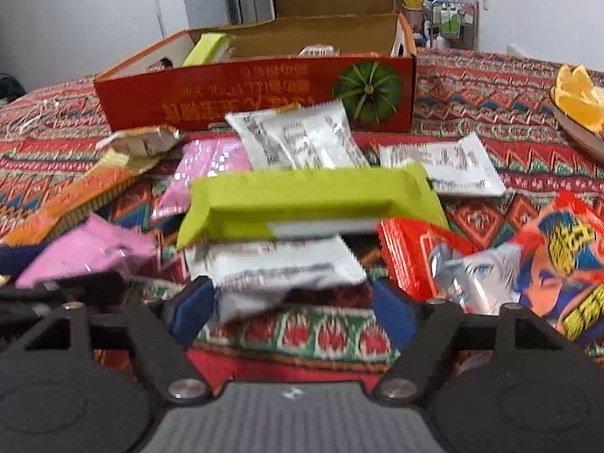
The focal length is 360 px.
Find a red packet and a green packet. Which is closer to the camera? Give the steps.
Red packet: pixel (583, 269), depth ≈ 12.0 cm
Green packet: pixel (312, 203), depth ≈ 18.3 cm
Compare the depths: 12.0 < 18.3
Answer: red packet
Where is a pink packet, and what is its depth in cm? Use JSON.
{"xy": [86, 245], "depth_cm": 18.2}
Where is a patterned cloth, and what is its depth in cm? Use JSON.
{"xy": [534, 82], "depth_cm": 38.5}
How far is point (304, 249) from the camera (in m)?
0.179
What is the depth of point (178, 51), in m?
0.470
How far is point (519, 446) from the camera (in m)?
0.036
